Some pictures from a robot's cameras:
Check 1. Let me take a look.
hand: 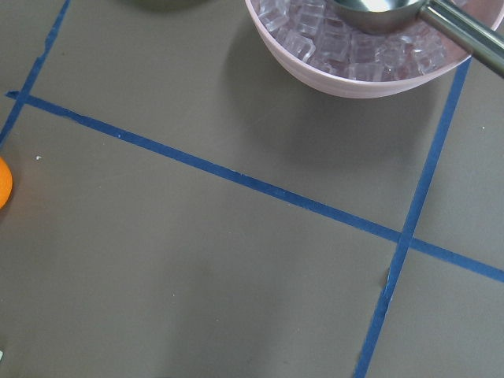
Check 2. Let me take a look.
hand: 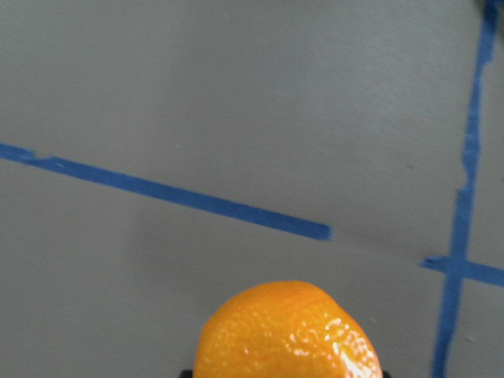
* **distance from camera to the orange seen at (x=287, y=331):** 142 millimeters
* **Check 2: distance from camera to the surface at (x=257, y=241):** 220 millimeters
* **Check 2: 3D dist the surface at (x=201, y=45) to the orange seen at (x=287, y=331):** 192 millimeters
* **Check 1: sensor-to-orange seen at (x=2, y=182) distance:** 339 millimeters
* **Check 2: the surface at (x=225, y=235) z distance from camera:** 222 millimeters
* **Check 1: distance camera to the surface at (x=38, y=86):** 372 millimeters
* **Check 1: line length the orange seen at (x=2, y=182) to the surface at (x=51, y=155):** 49 millimeters
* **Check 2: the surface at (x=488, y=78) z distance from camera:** 230 millimeters
